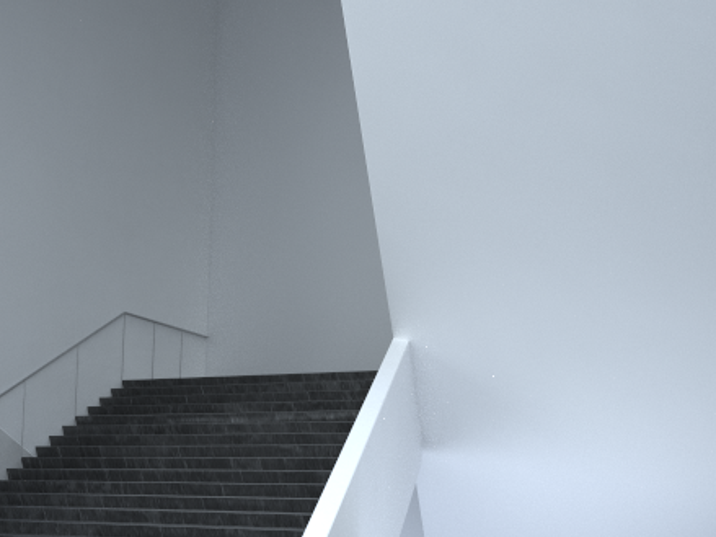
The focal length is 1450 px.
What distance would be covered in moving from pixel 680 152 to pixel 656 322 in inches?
97.6

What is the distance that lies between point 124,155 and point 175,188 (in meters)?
1.97

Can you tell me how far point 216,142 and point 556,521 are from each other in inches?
442

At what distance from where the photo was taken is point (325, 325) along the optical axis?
25286mm

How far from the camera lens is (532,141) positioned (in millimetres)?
14428

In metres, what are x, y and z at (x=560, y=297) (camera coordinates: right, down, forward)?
(2.23, 0.33, 15.89)

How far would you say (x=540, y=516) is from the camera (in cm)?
1937

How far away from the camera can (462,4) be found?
13.7 meters

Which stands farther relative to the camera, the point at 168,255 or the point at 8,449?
the point at 168,255

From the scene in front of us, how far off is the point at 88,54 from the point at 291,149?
4.80 metres

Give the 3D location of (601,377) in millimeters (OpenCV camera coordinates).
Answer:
(2787, 1254, 16500)

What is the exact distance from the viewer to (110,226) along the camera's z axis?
23.2 m

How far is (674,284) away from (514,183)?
194 centimetres

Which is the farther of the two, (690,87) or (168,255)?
(168,255)

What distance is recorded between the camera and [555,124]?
14.1 m

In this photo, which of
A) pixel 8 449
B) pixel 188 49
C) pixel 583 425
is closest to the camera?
pixel 583 425

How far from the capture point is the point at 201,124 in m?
26.8

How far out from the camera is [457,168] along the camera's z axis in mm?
15342

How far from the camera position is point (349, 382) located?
2048 centimetres

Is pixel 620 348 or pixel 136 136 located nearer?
pixel 620 348

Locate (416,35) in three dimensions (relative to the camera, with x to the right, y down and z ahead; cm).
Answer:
(58, -227, 1429)

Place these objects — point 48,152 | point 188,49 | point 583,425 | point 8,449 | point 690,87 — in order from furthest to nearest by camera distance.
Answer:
point 188,49 > point 48,152 > point 8,449 > point 583,425 > point 690,87

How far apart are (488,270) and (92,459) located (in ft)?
21.6
